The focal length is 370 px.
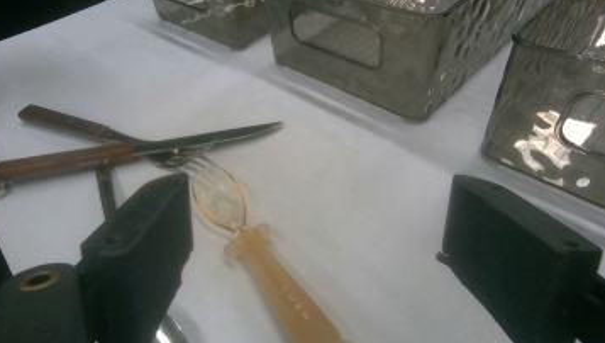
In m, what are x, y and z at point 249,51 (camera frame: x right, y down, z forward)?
(-0.051, -0.115, 0.352)

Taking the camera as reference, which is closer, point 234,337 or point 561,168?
point 234,337

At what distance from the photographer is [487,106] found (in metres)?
0.265

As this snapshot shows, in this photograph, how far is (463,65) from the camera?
0.260m

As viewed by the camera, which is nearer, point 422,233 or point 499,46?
point 422,233

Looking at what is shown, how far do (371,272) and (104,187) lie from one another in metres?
0.178

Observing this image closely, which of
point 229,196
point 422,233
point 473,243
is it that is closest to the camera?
point 473,243

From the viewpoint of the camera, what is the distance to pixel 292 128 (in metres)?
0.269

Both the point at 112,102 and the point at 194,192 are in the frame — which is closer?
the point at 194,192

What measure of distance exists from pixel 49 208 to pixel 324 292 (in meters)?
0.189

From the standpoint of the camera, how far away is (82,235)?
0.217 metres

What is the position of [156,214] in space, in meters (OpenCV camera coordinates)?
(-0.030, 0.009, 0.073)

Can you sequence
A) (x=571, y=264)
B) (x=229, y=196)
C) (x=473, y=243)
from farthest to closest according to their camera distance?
1. (x=229, y=196)
2. (x=473, y=243)
3. (x=571, y=264)

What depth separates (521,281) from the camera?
2.97 inches

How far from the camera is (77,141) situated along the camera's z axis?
0.919 ft

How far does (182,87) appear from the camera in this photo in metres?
0.320

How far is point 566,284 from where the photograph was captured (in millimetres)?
68

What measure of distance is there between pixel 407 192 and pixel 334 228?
0.049 m

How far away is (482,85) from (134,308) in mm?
286

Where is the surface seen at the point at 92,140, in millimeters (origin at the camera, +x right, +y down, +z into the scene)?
(-164, -24, 278)

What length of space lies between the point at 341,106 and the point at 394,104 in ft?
0.132

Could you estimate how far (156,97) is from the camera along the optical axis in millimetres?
314

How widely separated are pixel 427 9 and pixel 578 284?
1.193 feet
